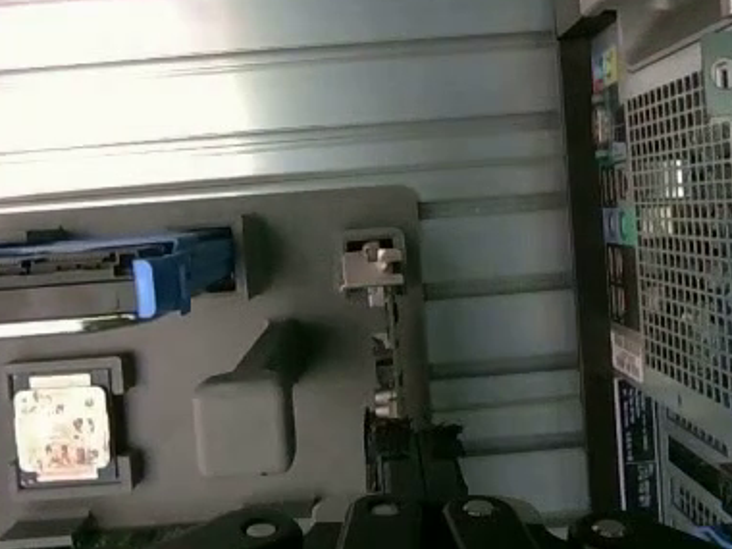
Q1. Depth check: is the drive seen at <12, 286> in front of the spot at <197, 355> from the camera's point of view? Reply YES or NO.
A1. YES

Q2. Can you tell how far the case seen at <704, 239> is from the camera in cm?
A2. 25.3 cm

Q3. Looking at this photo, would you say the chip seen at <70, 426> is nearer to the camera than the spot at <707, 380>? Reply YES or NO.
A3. NO

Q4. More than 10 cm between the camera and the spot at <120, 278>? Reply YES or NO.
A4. YES

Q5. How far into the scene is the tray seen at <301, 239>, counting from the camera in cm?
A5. 36.8 cm

